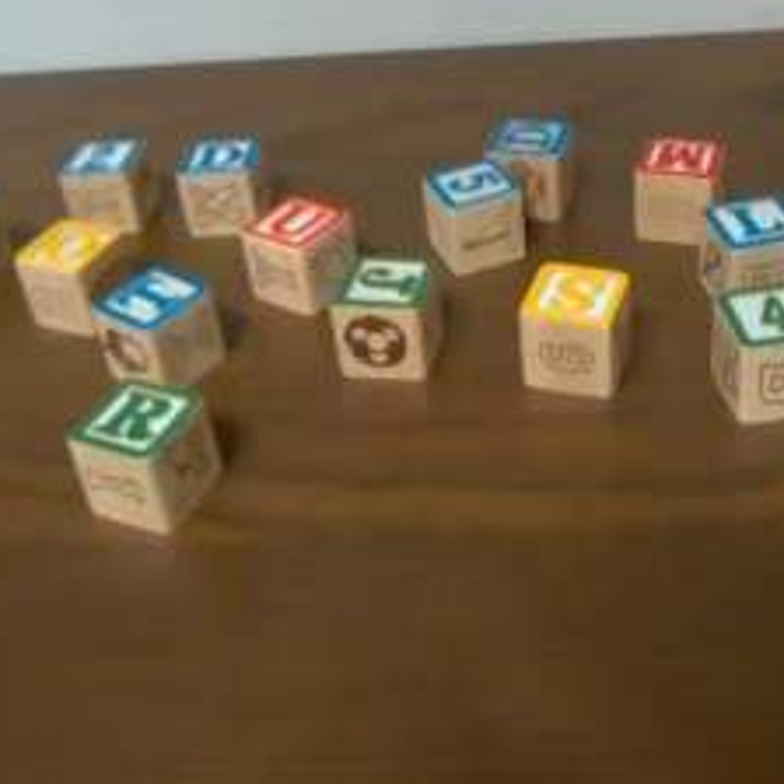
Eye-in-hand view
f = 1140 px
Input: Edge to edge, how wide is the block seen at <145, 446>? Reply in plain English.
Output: Edge to edge, the block seen at <145, 446> spans 0.046 metres.
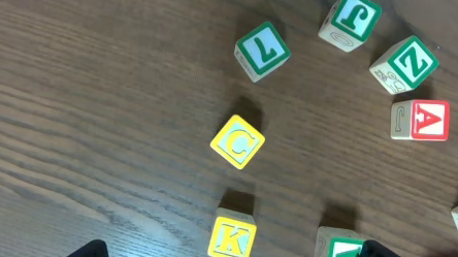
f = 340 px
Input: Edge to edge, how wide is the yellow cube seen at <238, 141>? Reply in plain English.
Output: Edge to edge, the yellow cube seen at <238, 141> spans 0.030 metres.
